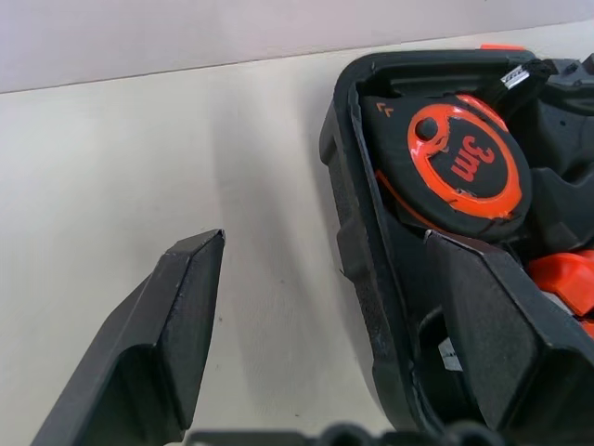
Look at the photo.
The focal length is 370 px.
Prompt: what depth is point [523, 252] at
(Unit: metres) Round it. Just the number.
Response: 0.16

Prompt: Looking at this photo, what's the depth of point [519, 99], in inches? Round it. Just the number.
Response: 7

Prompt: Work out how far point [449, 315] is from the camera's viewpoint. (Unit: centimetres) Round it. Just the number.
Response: 9

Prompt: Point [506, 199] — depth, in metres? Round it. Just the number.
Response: 0.14

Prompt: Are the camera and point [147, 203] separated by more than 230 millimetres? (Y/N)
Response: N

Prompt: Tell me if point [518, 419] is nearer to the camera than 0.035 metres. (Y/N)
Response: N

